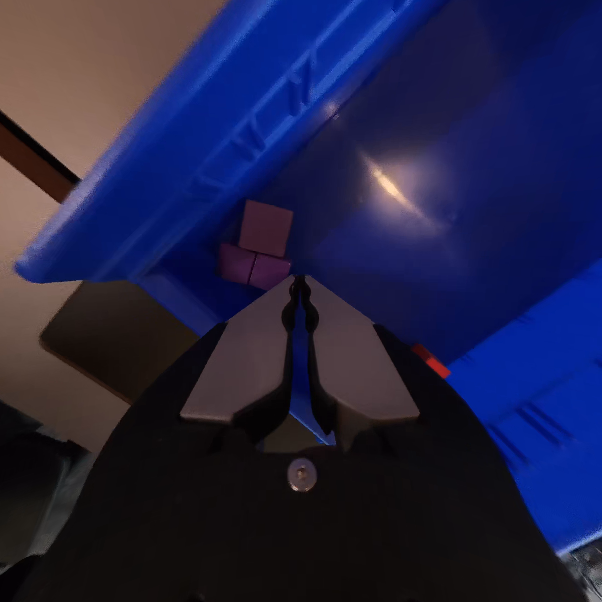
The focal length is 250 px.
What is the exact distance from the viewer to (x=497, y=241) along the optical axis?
16.5cm

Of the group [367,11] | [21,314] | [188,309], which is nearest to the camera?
[367,11]

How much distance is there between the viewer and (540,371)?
0.151 meters

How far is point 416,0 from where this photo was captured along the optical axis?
0.093 meters

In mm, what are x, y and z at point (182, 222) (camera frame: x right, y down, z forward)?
(-47, -31, 101)

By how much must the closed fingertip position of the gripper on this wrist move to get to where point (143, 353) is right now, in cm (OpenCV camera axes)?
(-11.4, 5.2, 3.1)

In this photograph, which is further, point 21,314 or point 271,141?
point 21,314

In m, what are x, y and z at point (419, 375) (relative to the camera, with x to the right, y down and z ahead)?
(0.036, 0.022, 0.075)

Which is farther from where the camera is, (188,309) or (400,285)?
(400,285)

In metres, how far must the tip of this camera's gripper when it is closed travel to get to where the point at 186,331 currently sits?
0.093

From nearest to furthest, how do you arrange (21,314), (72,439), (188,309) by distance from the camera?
(188,309) → (21,314) → (72,439)

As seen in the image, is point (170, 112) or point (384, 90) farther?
point (384, 90)

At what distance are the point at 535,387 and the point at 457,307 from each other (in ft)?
0.200

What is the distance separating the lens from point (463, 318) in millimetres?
182

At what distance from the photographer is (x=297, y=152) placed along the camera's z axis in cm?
14.2

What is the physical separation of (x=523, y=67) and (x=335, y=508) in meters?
0.217

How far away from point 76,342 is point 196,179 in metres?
0.172

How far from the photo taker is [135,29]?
125mm

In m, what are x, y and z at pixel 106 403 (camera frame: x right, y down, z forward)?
(-0.151, 0.079, 0.196)

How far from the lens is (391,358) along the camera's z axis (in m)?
0.081

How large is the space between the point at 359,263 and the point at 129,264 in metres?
0.126

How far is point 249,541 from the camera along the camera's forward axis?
0.135ft

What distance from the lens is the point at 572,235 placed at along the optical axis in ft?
0.543

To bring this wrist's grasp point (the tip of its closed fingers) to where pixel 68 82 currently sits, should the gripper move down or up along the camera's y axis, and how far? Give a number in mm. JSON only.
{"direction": "up", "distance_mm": 98}

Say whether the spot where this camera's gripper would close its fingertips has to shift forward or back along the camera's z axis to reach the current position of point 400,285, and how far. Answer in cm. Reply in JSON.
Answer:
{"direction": "forward", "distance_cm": 2.0}

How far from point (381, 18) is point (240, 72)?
6.6cm

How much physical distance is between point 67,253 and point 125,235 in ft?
0.053
